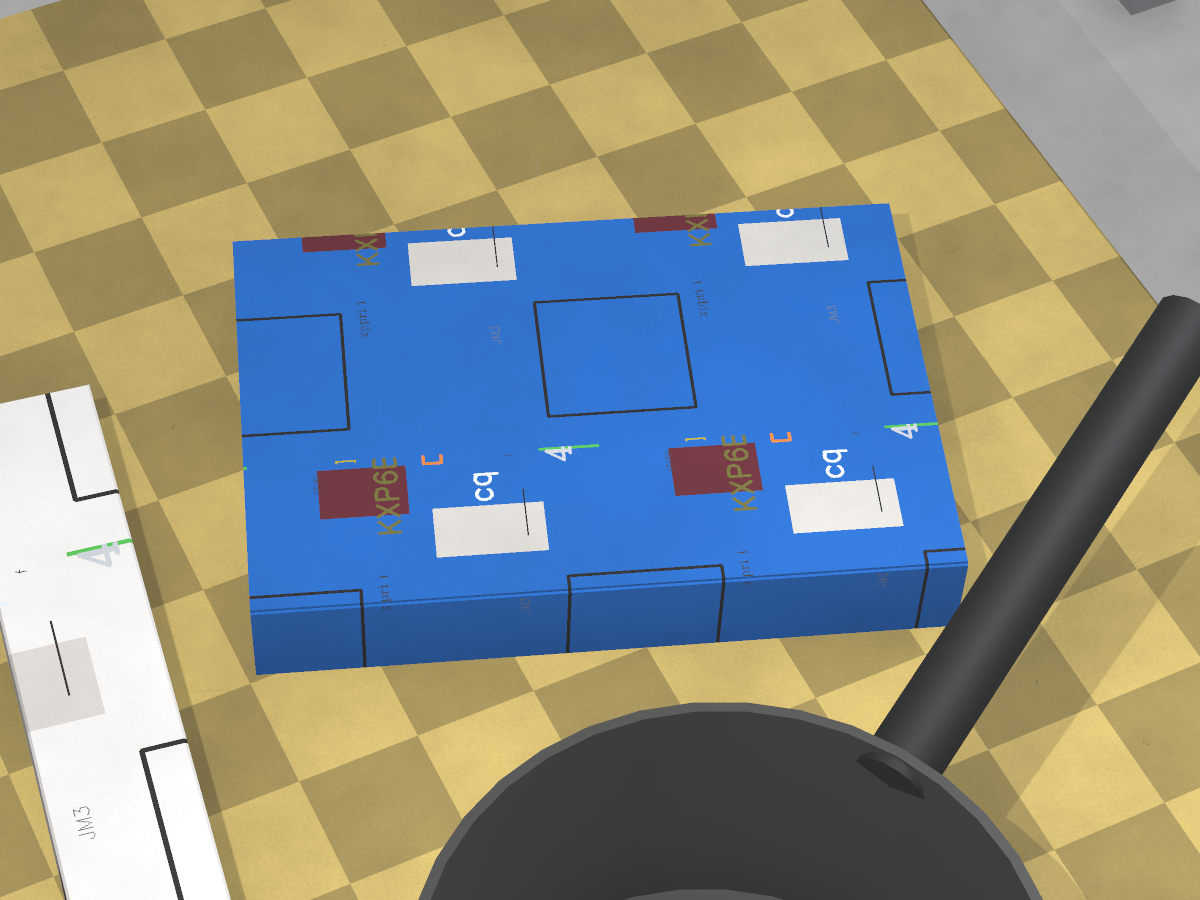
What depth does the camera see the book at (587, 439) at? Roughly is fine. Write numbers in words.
thirty-nine inches

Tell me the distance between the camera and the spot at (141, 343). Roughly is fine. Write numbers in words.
forty-two inches

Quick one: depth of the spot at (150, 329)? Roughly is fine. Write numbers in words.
forty-two inches

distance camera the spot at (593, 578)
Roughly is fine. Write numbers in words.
thirty-eight inches

